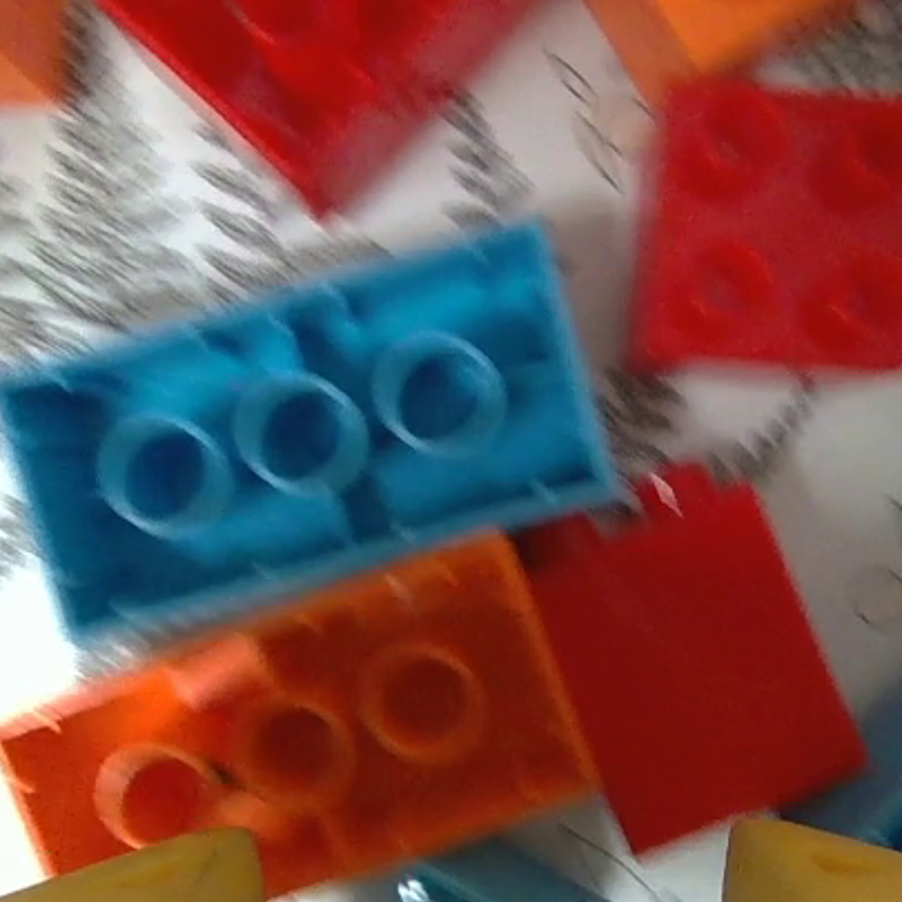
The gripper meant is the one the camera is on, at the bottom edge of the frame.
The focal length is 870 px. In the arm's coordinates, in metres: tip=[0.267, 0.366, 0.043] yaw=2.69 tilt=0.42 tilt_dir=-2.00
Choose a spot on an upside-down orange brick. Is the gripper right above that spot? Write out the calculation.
Upside-down orange brick: at (301, 731)
Spot straight below the gripper: (496, 848)
Offset right in the image ≈ -0.023 m
Offset up in the image ≈ 0.012 m
Image right, in the arm's axes = (cos(yaw), sin(yaw)) = (cos(2.69), sin(2.69)) = (-0.900, 0.436)
Image up, in the arm's axes = (-sin(yaw), cos(yaw)) = (-0.436, -0.900)
Move = offset right × image right + offset up × image up = -0.023 × (-0.900, 0.436) + 0.012 × (-0.436, -0.900) = (0.015, -0.021) m
Goal = tip + move = (0.267, 0.366) + (0.015, -0.021) = (0.282, 0.345) m
Length of the move = √(0.015² + (-0.021)²) = 0.026 m
Lined up (within 0.02 m)? 0.026 ≥ 0.02, so no
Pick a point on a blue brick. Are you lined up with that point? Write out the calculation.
Blue brick: at (301, 424)
Spot straight below the gripper: (496, 848)
Offset right in the image ≈ -0.021 m
Offset up in the image ≈ 0.049 m
Image right, in the arm's axes = (cos(yaw), sin(yaw)) = (cos(2.69), sin(2.69)) = (-0.900, 0.436)
Image up, in the arm's axes = (-sin(yaw), cos(yaw)) = (-0.436, -0.900)
Move = offset right × image right + offset up × image up = -0.021 × (-0.900, 0.436) + 0.049 × (-0.436, -0.900) = (-0.002, -0.053) m
Goal = tip + move = (0.267, 0.366) + (-0.002, -0.053) = (0.265, 0.313) m
Length of the move = √((-0.002)² + (-0.053)²) = 0.053 m
Lined up (within 0.02 m)? 0.053 ≥ 0.02, so no
